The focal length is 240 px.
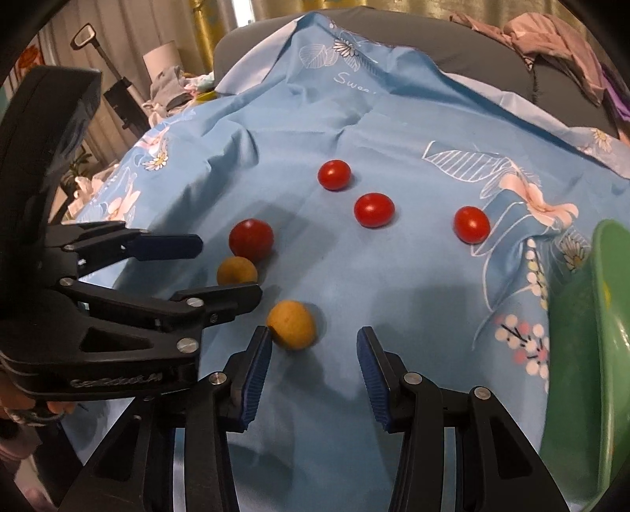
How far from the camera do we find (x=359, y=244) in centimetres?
16.7

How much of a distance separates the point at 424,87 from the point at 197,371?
0.501 m

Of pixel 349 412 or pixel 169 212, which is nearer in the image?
pixel 349 412

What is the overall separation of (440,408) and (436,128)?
1.070ft

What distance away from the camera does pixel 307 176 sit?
215 mm

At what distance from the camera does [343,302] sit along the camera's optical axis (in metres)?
0.145

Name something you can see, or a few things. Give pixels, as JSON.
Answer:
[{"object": "green bowl", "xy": [606, 315]}]

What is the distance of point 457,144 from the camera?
0.225m

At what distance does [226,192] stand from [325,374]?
18.6cm

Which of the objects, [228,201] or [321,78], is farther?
[321,78]

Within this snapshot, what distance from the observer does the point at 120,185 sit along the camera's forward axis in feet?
0.886

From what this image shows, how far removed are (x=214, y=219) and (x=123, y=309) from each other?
14.2 centimetres

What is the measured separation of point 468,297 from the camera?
0.134m

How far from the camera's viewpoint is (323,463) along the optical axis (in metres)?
0.092

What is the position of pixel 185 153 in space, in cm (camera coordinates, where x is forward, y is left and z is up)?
(25.0, 16.2, 14.7)

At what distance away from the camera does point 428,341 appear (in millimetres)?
123

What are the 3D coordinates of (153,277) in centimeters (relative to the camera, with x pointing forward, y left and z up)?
(16.2, 12.6, -0.6)

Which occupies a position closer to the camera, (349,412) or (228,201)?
(349,412)
